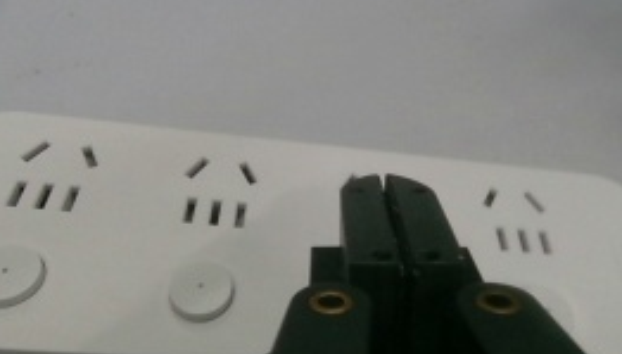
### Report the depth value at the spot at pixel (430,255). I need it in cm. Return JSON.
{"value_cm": 7.8}

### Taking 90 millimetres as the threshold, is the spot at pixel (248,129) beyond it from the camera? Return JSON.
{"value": true}

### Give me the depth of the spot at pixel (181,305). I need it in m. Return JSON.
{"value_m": 0.113}

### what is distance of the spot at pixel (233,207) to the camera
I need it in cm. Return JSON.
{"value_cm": 13.4}

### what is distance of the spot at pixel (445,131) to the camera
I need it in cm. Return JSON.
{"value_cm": 20.7}

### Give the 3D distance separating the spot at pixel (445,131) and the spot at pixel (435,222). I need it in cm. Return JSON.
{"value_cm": 12.9}

